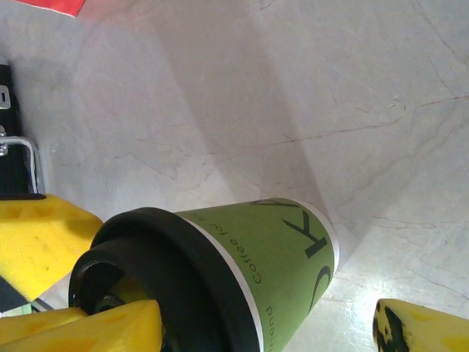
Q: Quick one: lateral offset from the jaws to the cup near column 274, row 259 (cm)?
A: right: 0.3 centimetres
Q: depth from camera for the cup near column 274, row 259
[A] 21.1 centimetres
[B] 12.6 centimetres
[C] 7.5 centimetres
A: B
